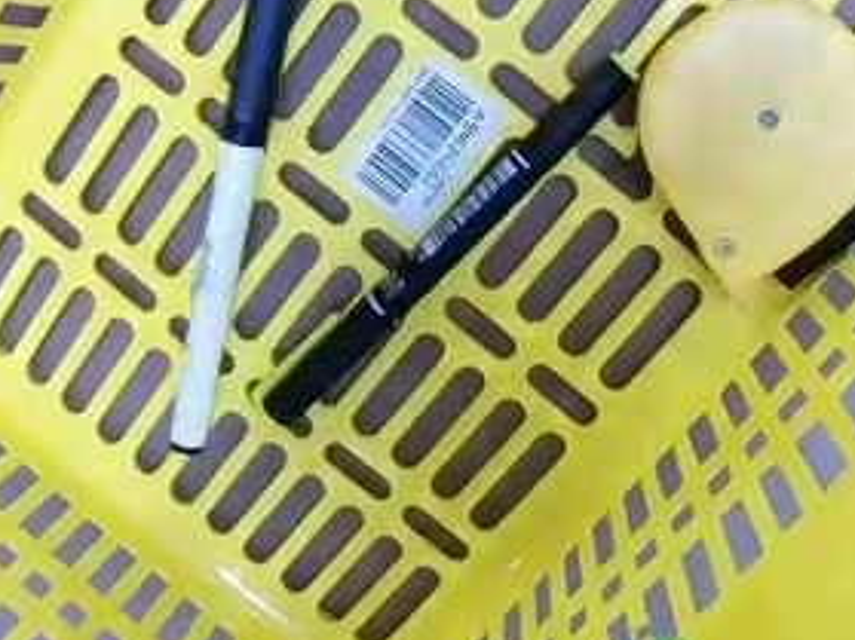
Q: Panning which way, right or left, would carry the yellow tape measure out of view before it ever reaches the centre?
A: left
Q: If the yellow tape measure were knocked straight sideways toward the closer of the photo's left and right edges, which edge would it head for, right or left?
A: right
